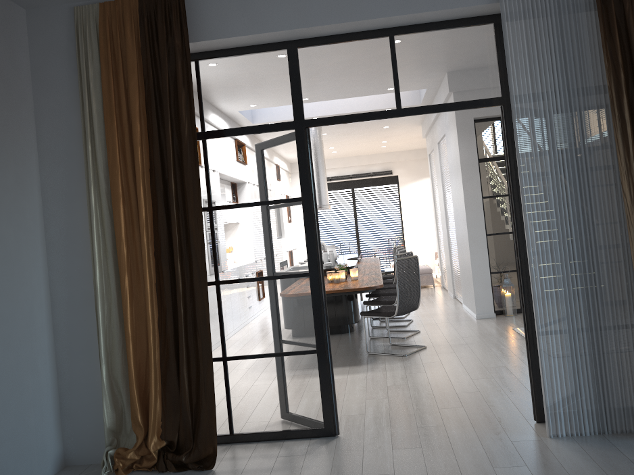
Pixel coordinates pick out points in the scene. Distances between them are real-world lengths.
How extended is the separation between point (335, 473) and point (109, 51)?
2992 mm

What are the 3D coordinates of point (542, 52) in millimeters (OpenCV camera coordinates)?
(1394, -1145, 3662)

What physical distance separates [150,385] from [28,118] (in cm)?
192

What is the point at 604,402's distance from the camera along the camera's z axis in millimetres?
3663

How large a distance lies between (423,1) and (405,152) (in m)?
12.7

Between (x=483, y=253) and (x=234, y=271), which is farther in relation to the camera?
(x=483, y=253)

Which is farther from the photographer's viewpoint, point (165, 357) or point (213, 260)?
point (213, 260)

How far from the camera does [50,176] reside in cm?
401

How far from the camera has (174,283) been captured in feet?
12.6

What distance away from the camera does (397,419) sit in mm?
4295

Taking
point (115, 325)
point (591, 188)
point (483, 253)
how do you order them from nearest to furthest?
point (591, 188)
point (115, 325)
point (483, 253)

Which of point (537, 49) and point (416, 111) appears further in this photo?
point (416, 111)

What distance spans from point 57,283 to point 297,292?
1.60 m

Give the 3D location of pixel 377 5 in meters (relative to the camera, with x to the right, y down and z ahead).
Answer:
(0.39, -1.48, 3.78)

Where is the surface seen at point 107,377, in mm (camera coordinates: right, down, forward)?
(-1341, 896, 3881)

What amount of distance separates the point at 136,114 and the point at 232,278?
49.6 inches

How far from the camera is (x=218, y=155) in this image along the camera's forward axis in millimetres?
4125

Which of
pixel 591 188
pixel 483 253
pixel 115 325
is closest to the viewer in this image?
pixel 591 188

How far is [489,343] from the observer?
6.49m

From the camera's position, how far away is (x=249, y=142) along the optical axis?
4102mm

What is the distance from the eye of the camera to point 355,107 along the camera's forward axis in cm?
403

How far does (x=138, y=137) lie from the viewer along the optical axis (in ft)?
12.6

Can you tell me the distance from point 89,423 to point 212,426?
3.06ft
